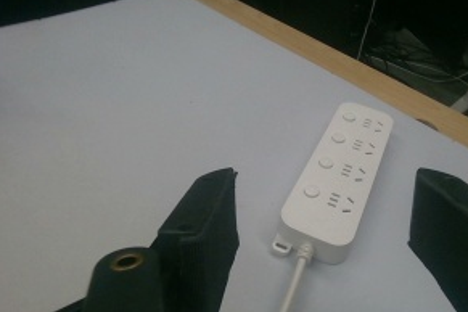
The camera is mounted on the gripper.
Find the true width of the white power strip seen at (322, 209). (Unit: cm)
6.3 centimetres
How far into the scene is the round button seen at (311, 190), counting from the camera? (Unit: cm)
32.0 centimetres
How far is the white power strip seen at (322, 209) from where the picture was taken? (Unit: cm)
30.8 centimetres
